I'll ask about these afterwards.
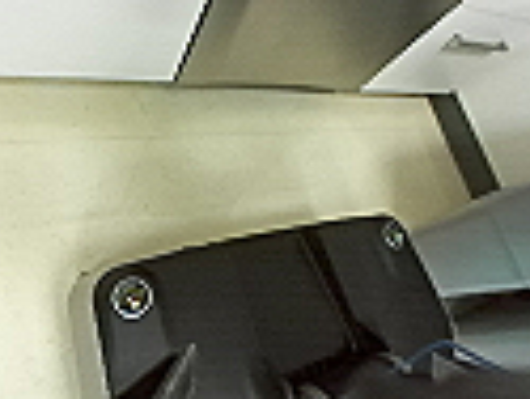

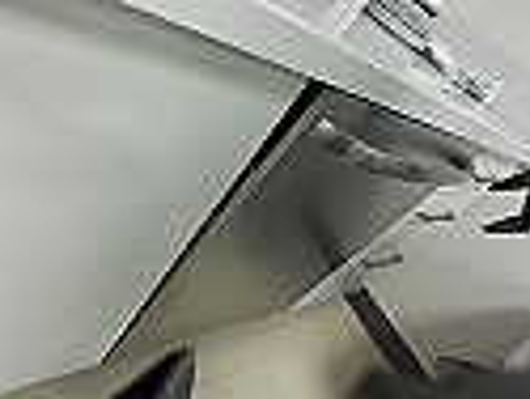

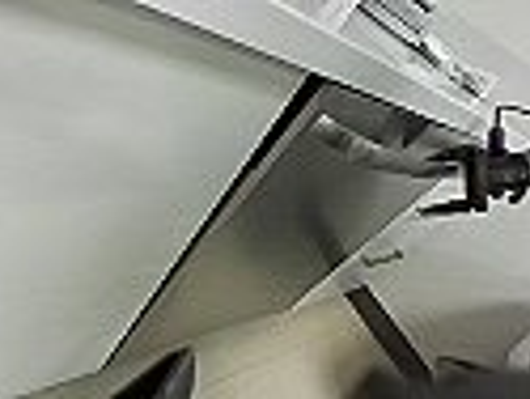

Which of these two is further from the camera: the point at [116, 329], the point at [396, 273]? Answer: For the point at [116, 329] versus the point at [396, 273], the deeper object is the point at [396, 273].
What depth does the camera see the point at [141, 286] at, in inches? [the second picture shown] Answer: The distance between the camera and the point at [141, 286] comes out to 25.3 in.
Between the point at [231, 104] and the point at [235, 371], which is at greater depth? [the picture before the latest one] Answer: Between the point at [231, 104] and the point at [235, 371], the object deeper in the scene is the point at [235, 371].
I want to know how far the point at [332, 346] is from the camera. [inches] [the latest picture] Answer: The point at [332, 346] appears at a camera distance of 55.3 in.
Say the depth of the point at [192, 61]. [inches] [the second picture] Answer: From the look of it, the point at [192, 61] is 12.9 in from the camera.
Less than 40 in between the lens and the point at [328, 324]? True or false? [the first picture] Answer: True.
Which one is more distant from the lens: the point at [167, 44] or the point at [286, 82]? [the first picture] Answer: Looking at the point at [167, 44] and the point at [286, 82], the one further back is the point at [286, 82].
